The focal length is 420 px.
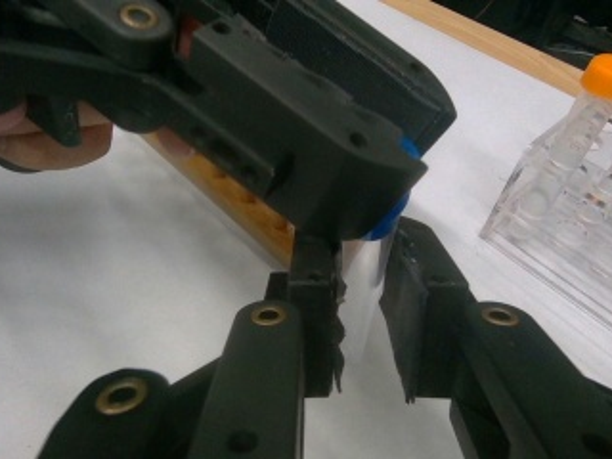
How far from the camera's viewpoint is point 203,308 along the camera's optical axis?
0.23 meters

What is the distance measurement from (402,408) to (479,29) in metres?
0.47

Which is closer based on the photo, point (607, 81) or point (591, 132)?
point (607, 81)

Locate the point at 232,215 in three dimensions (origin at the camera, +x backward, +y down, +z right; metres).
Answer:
(-0.267, -0.009, -0.047)

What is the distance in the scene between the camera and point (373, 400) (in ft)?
0.66

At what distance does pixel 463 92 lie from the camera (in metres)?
0.37

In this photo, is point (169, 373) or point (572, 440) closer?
point (572, 440)

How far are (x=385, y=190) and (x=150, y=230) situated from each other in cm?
23.0

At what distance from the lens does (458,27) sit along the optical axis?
49.8cm

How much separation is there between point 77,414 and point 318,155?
54 millimetres

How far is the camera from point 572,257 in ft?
0.76

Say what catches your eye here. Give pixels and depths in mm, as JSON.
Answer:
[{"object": "tube", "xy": [364, 274], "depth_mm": 110}]

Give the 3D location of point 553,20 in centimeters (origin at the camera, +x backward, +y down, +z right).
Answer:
(-142.2, -73.6, 87.0)

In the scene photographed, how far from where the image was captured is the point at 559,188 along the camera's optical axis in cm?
20.8

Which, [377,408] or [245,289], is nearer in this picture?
[377,408]

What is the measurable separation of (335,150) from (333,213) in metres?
0.01

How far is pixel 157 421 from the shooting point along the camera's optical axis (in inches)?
2.51

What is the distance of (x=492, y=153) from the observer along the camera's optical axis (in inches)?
12.54
